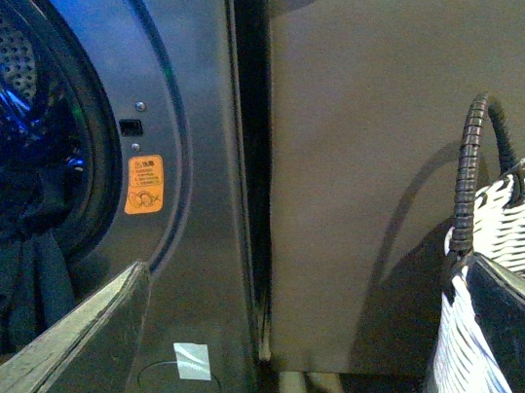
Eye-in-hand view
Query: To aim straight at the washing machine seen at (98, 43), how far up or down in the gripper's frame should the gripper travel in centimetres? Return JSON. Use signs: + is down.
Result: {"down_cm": -1.4}
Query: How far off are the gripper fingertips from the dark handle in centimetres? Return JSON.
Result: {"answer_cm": 15.7}
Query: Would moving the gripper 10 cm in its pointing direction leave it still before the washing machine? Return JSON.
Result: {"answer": true}
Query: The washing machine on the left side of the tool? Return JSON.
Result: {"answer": true}
